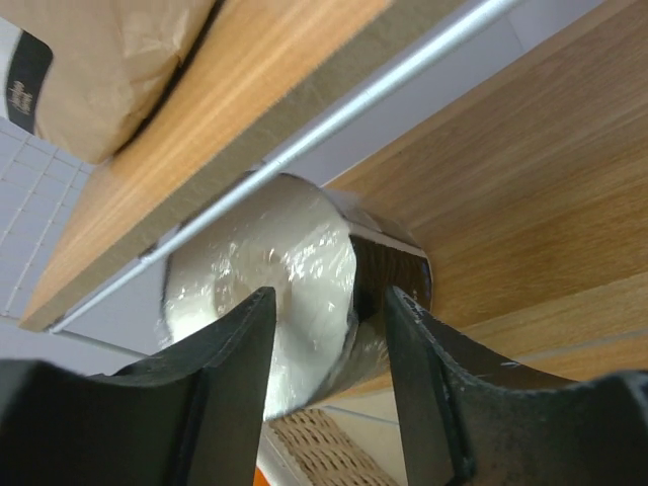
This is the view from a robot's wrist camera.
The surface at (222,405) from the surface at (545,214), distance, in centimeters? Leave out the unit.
19.0
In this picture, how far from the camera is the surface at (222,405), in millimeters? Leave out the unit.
79
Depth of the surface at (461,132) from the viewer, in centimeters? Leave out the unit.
27.2
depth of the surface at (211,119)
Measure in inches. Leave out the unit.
4.2
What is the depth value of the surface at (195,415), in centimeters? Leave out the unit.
6.4
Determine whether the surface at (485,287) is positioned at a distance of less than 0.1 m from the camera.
Nope
